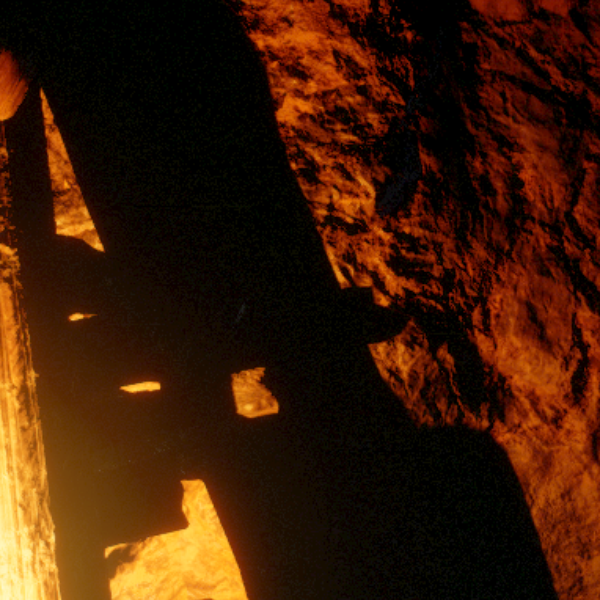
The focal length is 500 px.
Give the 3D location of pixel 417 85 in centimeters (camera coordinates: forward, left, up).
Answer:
(194, -48, 88)

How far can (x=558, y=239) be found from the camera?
213cm

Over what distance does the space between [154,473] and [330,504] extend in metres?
0.78

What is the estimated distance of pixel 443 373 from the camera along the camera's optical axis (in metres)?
2.13

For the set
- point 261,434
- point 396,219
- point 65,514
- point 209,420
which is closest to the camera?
point 65,514

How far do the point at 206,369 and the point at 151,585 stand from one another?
3.53ft

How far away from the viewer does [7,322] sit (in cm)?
156

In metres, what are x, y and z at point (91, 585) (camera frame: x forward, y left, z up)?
(1.65, 0.58, -0.81)

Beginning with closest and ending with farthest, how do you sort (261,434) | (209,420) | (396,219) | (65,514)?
(65,514) → (209,420) → (396,219) → (261,434)

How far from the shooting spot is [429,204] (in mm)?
1996

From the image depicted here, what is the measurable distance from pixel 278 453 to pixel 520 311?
120 centimetres

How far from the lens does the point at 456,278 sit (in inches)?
81.2

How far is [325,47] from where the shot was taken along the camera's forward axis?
1894mm

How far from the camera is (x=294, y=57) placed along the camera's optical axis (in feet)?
6.34

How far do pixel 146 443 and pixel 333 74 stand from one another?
1.71 m

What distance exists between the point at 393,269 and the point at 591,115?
46.1 inches

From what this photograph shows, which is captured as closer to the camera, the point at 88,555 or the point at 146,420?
the point at 88,555

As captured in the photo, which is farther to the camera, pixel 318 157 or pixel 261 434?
pixel 261 434

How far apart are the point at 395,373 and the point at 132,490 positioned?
3.34ft

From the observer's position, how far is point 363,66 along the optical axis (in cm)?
189

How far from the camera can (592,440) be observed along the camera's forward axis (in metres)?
2.22

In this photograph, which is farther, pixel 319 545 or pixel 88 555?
pixel 319 545

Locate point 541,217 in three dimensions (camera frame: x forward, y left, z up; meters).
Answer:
(2.12, -1.09, 0.37)
